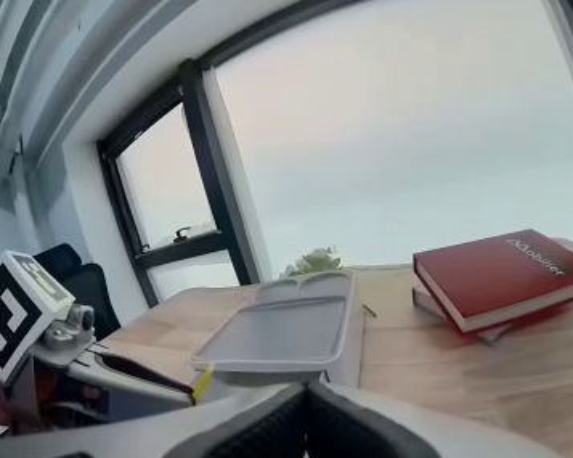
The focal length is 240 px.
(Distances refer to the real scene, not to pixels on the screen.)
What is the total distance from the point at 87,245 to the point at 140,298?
48.7cm

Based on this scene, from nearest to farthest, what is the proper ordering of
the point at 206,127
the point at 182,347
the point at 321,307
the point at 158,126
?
the point at 321,307 → the point at 182,347 → the point at 206,127 → the point at 158,126

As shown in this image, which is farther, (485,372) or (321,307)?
(321,307)

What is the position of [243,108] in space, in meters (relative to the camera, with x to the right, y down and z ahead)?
(-0.199, -0.544, 1.063)

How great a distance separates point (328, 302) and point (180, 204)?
120.3 centimetres

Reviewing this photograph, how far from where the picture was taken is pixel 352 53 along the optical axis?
83.4 centimetres

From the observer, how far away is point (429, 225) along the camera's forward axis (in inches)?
33.54

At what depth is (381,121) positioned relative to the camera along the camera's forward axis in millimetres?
850

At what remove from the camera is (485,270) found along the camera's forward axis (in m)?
0.27

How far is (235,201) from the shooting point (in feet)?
3.68

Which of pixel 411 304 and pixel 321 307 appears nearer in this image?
pixel 321 307

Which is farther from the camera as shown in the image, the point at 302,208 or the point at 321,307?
the point at 302,208

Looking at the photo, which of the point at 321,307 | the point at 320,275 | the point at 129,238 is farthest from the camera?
the point at 129,238

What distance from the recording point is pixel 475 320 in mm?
213

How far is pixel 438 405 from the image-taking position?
179 millimetres

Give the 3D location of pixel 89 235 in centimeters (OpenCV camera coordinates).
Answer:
(-119.5, 0.3, 127.7)

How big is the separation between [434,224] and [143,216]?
1.62 metres

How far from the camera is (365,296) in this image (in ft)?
1.57

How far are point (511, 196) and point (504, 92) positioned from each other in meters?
0.39

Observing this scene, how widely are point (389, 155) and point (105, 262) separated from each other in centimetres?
164.9

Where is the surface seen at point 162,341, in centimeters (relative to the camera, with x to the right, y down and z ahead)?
(-31.5, 27.0, 53.6)

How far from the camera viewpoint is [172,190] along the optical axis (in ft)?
4.31

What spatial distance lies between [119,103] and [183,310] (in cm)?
115.8
